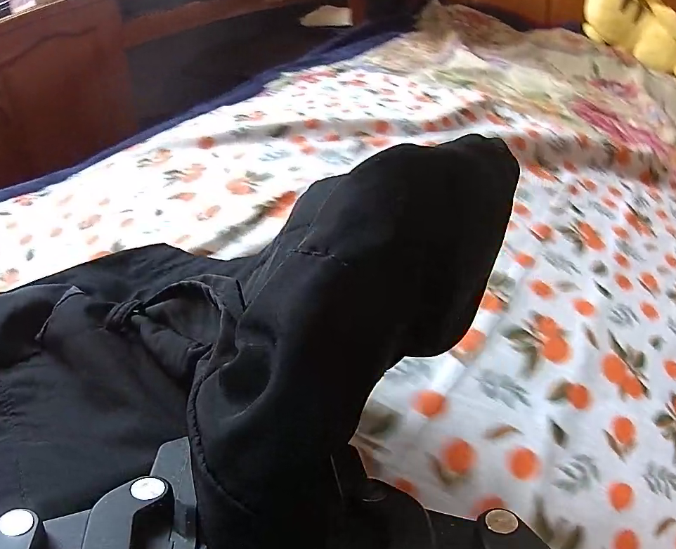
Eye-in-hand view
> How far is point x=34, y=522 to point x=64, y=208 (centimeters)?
39.8
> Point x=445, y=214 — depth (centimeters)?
9.2
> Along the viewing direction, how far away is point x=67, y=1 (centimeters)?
68.2
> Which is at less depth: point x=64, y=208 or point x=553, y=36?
point x=64, y=208
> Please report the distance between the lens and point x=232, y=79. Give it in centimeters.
125.2
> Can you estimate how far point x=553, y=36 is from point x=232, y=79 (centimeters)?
100.5
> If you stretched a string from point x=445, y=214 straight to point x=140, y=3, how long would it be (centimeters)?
115.5
